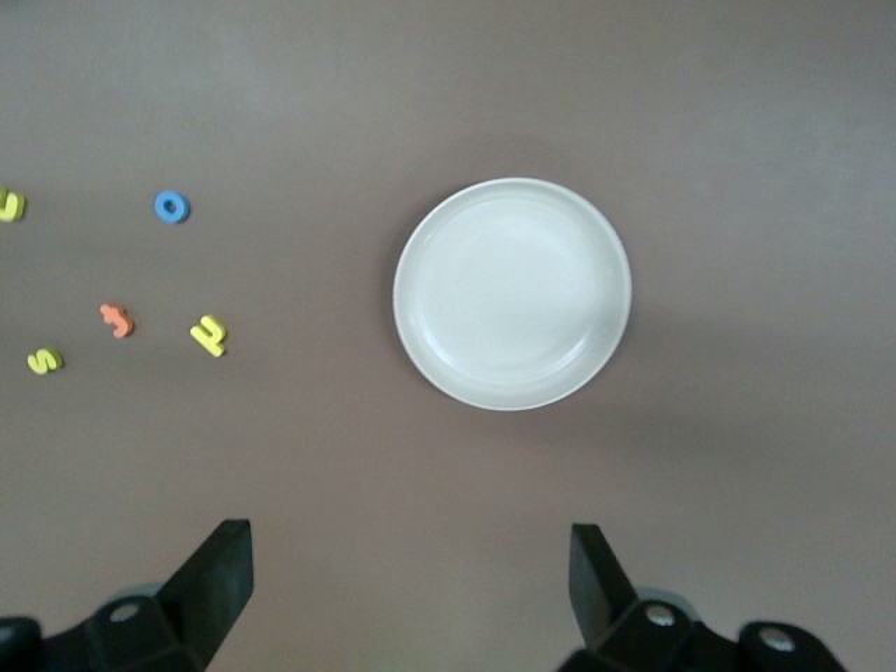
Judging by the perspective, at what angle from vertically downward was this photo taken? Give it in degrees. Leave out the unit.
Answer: 15
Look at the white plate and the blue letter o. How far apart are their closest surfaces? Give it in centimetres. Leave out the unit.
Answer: 18.3
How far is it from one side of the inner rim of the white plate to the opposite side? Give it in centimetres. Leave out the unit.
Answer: 18.9
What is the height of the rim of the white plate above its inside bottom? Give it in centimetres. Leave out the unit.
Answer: 2.0
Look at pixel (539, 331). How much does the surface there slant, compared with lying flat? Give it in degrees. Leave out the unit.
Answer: 1
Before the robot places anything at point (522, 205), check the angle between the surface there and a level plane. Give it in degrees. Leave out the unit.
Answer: 22
